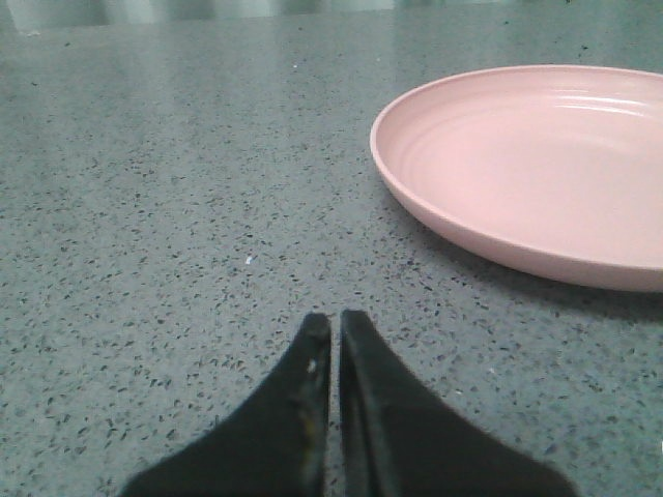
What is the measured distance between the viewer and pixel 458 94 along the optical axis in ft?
0.992

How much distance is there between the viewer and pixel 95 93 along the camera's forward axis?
408 mm

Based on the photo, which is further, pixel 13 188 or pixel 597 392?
pixel 13 188

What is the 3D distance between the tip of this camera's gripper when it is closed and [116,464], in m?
0.073

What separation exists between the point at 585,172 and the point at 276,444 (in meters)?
0.244

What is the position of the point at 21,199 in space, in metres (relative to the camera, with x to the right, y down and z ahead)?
(-0.163, -0.015, 0.271)

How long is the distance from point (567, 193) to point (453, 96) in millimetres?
92

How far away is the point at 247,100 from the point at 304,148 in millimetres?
99

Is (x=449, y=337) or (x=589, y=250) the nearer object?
(x=449, y=337)

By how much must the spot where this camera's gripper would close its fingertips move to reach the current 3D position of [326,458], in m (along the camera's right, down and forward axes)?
(-0.001, 0.032, 0.030)

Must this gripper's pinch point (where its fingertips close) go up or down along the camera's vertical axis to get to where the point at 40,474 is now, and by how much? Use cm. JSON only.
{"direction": "down", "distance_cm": 3.5}

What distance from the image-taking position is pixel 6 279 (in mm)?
214

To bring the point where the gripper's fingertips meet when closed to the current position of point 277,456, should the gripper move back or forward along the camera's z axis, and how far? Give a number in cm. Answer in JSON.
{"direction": "back", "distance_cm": 5.8}

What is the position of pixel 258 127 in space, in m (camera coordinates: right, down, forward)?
(-0.049, -0.066, 0.337)

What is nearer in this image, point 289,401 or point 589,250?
point 289,401

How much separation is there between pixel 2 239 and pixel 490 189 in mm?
232

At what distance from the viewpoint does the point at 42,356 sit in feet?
0.583

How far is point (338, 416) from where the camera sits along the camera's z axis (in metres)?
0.107

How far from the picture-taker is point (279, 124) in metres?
0.341

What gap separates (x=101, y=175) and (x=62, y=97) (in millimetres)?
155

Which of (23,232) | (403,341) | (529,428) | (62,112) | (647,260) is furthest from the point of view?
(62,112)

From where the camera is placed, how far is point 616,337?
0.572 feet

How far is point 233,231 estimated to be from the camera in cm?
23.7

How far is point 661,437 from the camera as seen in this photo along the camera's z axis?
143 mm

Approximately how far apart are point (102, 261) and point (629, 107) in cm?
29.7

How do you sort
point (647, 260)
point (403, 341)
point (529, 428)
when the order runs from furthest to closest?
point (647, 260) > point (403, 341) > point (529, 428)

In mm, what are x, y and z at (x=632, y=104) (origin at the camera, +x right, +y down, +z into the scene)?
(176, -73, 302)
